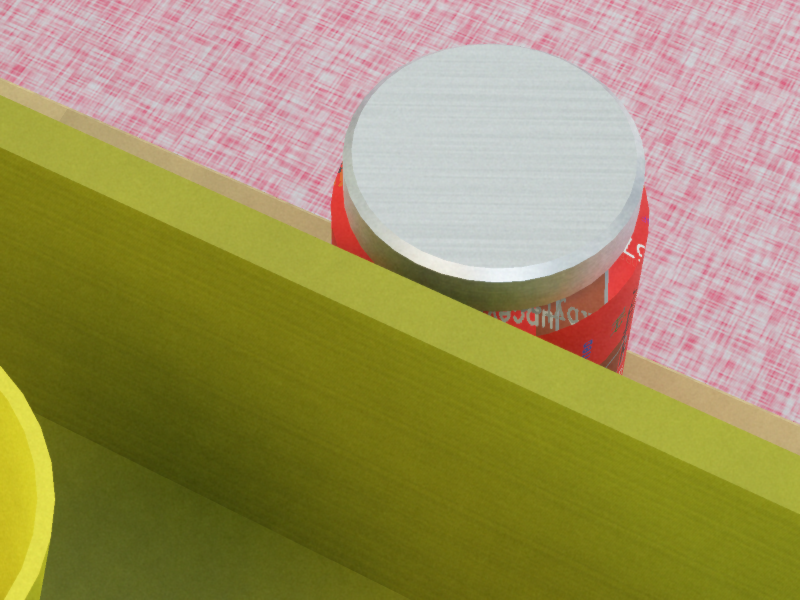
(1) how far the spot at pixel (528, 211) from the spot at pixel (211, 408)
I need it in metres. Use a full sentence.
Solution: A string stretched from the spot at pixel (528, 211) to the spot at pixel (211, 408) would measure 0.097m.
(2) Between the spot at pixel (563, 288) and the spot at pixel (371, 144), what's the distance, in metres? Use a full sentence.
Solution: The estimated distance from the spot at pixel (371, 144) to the spot at pixel (563, 288) is 0.052m.
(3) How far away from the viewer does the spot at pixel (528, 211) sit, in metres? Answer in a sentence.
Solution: The distance between the camera and the spot at pixel (528, 211) comes out to 0.440m.
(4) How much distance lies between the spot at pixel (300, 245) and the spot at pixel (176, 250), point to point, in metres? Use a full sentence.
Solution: The distance of the spot at pixel (300, 245) from the spot at pixel (176, 250) is about 0.028m.
